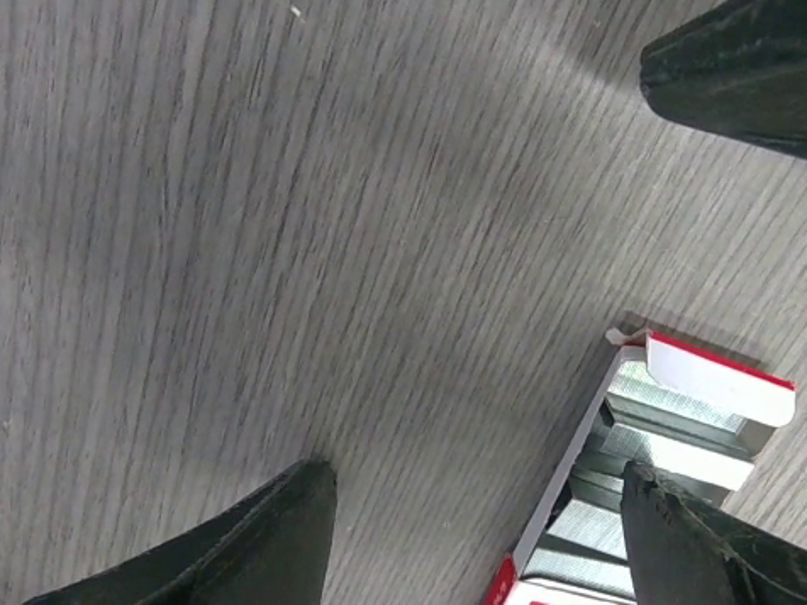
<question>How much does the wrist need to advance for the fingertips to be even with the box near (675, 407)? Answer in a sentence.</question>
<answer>For the fingertips to be even with the box near (675, 407), the arm must advance 1.2 cm.</answer>
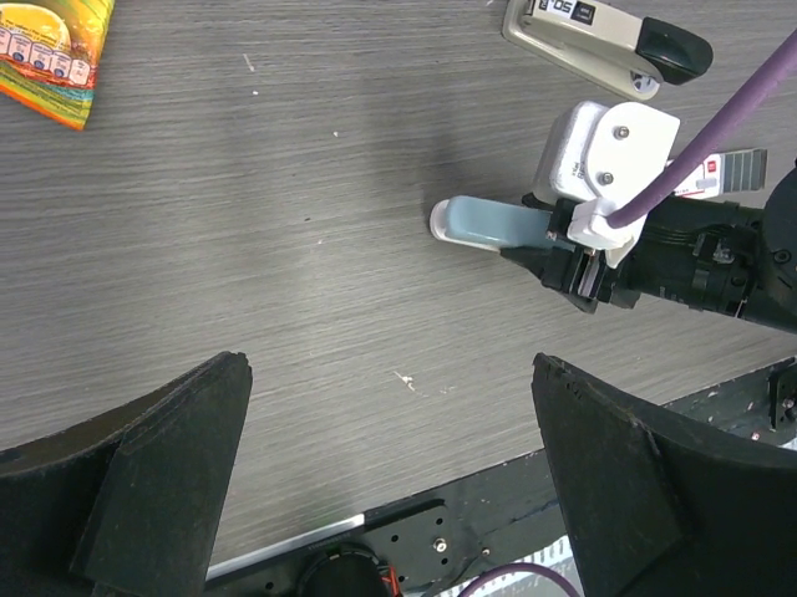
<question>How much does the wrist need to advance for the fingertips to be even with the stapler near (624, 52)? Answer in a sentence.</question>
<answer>For the fingertips to be even with the stapler near (624, 52), the arm must advance 27.8 cm.</answer>
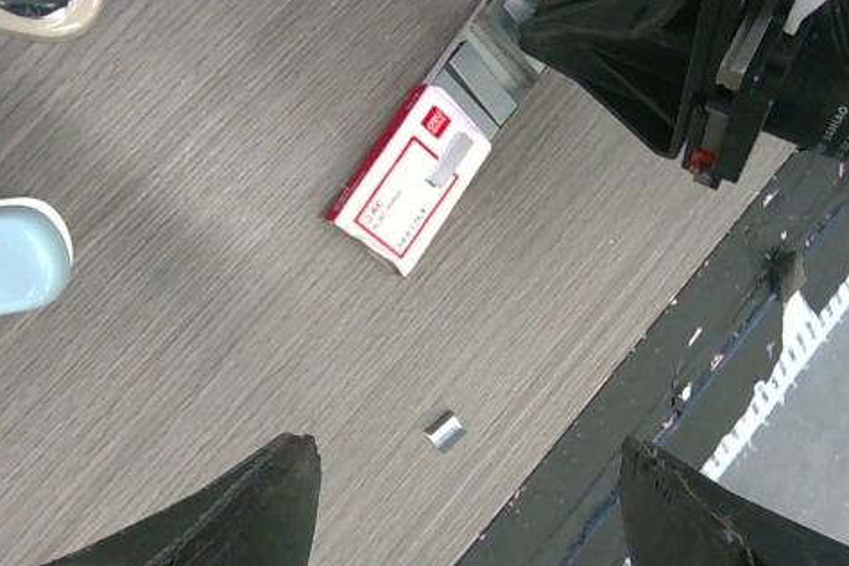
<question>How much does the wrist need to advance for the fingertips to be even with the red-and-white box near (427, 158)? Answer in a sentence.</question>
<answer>For the fingertips to be even with the red-and-white box near (427, 158), the arm must advance 16.5 cm.</answer>
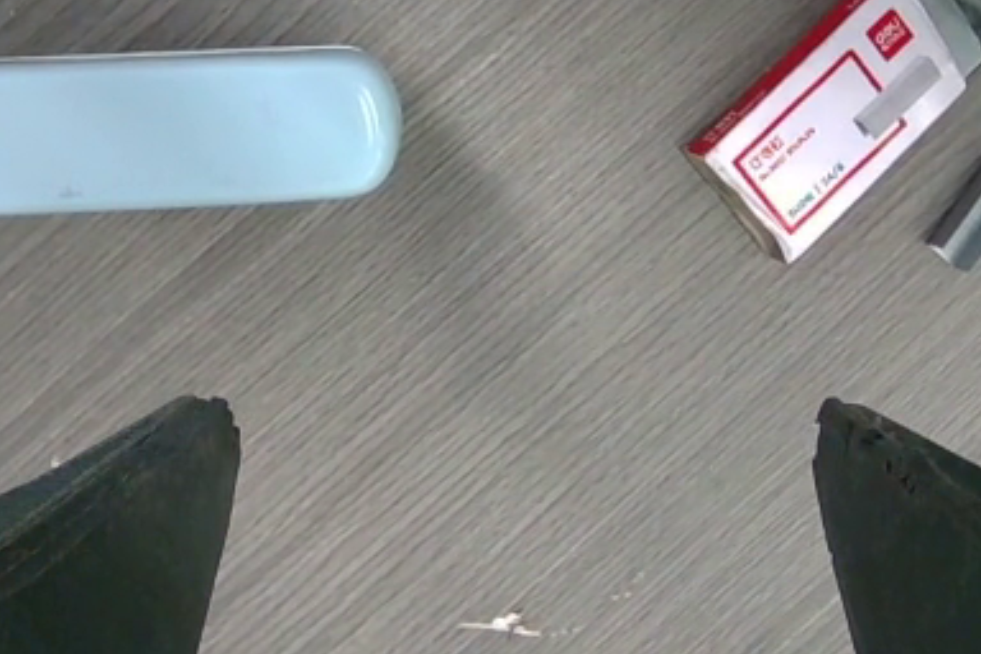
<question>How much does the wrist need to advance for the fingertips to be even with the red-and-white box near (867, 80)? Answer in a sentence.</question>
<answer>For the fingertips to be even with the red-and-white box near (867, 80), the arm must advance 12.5 cm.</answer>
